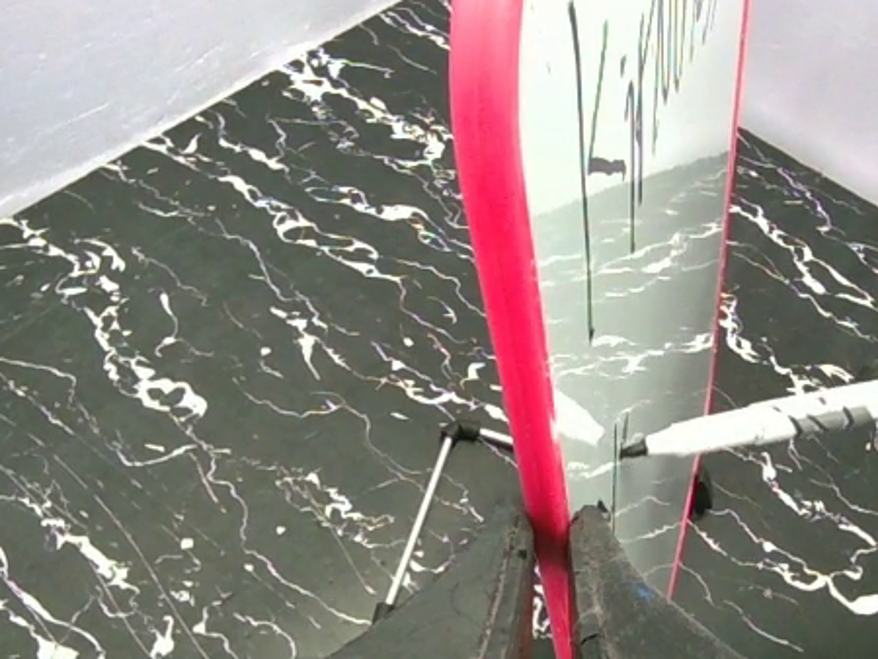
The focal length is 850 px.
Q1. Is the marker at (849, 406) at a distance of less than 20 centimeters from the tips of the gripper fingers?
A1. yep

